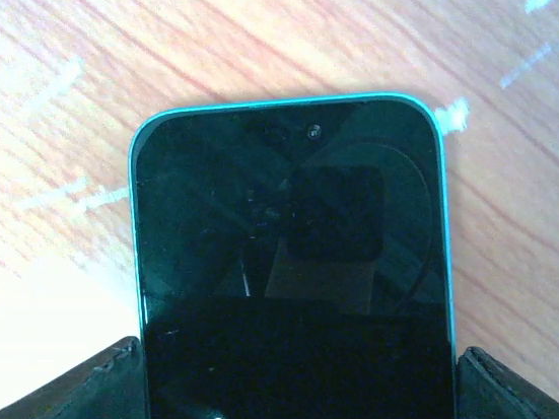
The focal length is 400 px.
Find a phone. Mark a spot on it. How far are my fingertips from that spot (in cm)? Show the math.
Where the fingertips would meet: pixel (303, 358), depth ≈ 9.6 cm
Phone: pixel (291, 217), depth ≈ 9.0 cm
Ahead = object depth - fingertip depth = 9.0 - 9.6 = -0.6 cm
Right of the fingertips ≈ -0.3 cm
Down from the fingertips ≈ -3.4 cm
Distance = √(ahead² + right² + down²) = √((-0.6)² + (-0.3)² + (-3.4)²) = 3.5 cm
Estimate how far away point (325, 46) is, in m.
0.10
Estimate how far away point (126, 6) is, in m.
0.10
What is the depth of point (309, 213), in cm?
9.0
